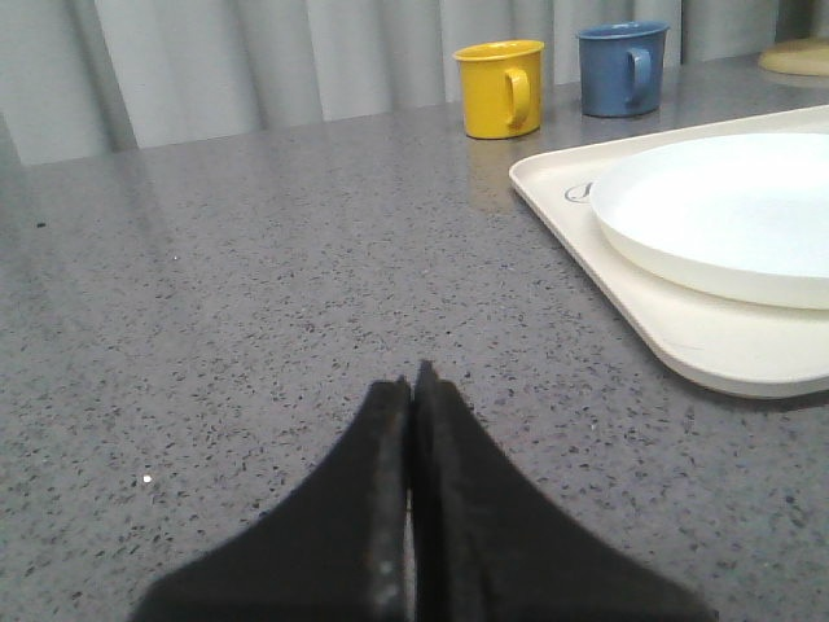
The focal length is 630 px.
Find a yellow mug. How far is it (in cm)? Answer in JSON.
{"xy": [499, 70], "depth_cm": 50.6}
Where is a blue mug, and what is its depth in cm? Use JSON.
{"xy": [619, 55], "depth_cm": 52.0}
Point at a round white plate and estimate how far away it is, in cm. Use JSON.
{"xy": [723, 214], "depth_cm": 34.1}
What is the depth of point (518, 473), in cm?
8.2
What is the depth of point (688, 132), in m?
0.445
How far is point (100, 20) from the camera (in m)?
0.614
